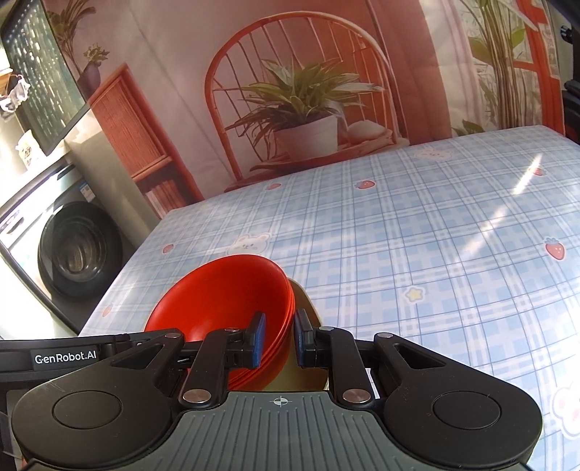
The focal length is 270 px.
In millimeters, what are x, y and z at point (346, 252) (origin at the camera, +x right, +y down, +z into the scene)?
(74, 0, 285)

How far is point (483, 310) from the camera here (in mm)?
165

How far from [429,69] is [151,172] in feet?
2.425

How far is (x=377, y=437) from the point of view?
0.042m

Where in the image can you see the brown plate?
[306,304]

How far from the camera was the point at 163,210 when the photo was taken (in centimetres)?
75.6

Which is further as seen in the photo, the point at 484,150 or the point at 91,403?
the point at 484,150

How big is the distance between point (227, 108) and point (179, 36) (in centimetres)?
21.9

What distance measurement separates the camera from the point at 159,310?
0.185 meters

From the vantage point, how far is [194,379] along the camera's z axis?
6.2 cm

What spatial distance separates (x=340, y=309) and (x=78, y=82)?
0.867 meters

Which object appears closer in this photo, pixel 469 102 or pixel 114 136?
pixel 469 102

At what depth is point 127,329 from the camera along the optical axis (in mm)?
335

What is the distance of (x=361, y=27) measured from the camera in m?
0.372

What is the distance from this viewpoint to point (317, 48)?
422 mm

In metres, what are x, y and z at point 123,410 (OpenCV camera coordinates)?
(-0.035, 0.036, 0.046)

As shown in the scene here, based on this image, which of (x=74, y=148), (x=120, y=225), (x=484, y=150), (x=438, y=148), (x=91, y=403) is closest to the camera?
(x=91, y=403)

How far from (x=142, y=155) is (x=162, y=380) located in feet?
2.406

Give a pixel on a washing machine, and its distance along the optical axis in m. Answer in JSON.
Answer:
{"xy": [73, 249], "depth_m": 1.113}
